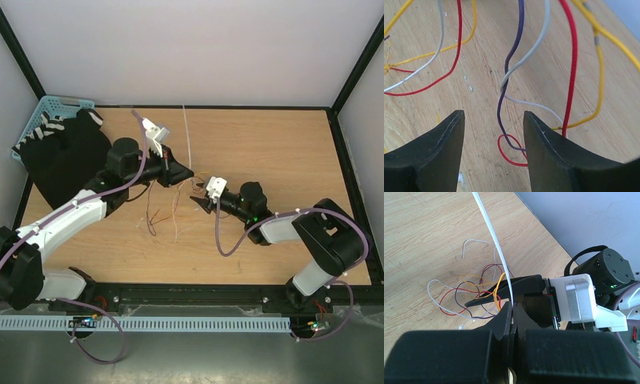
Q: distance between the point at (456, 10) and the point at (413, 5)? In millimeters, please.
65
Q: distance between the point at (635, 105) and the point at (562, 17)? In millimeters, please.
208
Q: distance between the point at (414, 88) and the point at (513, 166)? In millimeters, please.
143
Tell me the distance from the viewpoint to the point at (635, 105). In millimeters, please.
387
